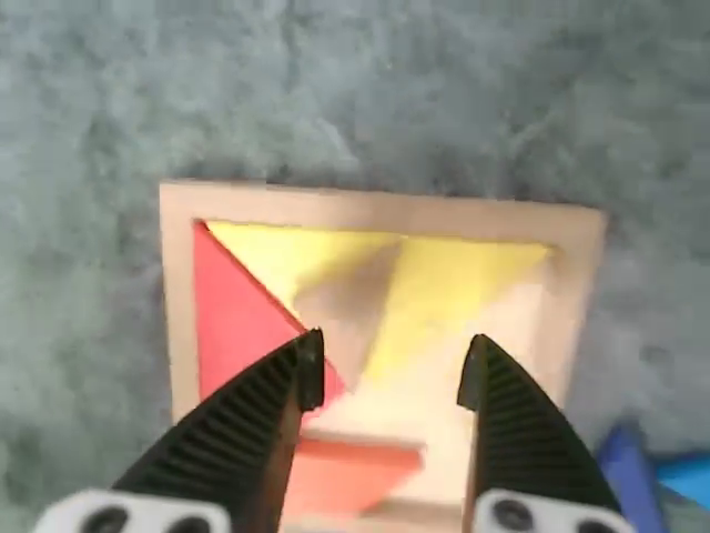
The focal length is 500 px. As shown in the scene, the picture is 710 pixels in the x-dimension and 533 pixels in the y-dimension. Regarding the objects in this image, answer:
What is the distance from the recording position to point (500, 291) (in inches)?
5.62

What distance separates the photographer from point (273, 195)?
0.443 ft

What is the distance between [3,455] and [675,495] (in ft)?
0.785

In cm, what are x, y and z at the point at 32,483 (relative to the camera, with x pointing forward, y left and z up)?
(18.8, 12.6, -8.2)

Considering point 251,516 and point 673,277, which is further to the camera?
point 673,277

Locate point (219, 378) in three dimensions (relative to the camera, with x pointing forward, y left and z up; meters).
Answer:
(0.154, 0.045, -0.034)

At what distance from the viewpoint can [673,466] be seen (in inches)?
6.44

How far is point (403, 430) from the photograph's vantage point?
0.165 m

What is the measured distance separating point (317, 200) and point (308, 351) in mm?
42

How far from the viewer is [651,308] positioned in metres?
0.147

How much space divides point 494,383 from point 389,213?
5.3 cm

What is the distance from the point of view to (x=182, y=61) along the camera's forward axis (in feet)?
0.440

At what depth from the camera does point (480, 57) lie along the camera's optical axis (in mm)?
128

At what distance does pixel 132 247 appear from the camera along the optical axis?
153mm

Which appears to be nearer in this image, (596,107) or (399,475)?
(596,107)

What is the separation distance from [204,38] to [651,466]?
0.187 m

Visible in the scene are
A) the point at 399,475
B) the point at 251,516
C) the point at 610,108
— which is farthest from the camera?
the point at 399,475

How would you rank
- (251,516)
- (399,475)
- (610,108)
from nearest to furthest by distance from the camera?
(251,516)
(610,108)
(399,475)

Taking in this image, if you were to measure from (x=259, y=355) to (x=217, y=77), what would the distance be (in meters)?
0.079

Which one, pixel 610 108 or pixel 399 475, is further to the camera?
pixel 399 475

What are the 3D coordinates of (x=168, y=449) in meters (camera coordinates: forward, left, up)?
(0.085, 0.033, -0.031)

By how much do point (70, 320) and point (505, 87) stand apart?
150mm

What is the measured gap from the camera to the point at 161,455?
84 mm
